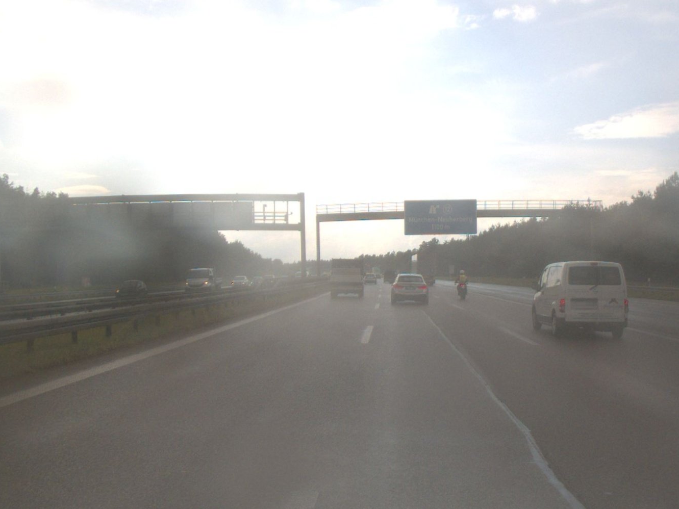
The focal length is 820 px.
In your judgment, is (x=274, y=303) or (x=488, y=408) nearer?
(x=488, y=408)

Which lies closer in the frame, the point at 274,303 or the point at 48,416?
the point at 48,416

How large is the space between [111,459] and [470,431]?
3240 mm

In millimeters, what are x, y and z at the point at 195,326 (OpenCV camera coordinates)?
(-3935, 1896, 22940)

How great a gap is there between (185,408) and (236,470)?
3018mm

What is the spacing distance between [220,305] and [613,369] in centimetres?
1576

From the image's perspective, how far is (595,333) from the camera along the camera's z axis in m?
18.2

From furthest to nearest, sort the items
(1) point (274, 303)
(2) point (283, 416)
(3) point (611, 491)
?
(1) point (274, 303), (2) point (283, 416), (3) point (611, 491)

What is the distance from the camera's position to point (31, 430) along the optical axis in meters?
8.10

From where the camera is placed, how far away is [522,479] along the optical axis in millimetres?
5972

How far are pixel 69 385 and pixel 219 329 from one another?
1104cm

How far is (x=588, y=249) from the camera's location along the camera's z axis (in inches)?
725

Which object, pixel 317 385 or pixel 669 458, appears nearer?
pixel 669 458

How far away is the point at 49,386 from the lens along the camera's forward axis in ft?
37.0

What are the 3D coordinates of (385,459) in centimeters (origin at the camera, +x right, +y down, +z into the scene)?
(38, 162, 679)

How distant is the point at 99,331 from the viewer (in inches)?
773

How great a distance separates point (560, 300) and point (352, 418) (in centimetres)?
1107

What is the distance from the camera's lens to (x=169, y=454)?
7.08 metres

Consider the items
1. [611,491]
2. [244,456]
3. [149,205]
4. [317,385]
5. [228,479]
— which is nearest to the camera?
[611,491]

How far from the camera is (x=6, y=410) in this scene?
9.28 metres

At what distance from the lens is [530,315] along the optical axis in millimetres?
18504

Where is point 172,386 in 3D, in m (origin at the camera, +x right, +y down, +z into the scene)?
(-2.19, 1.66, 11.04)

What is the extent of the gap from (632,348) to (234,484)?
1417 centimetres
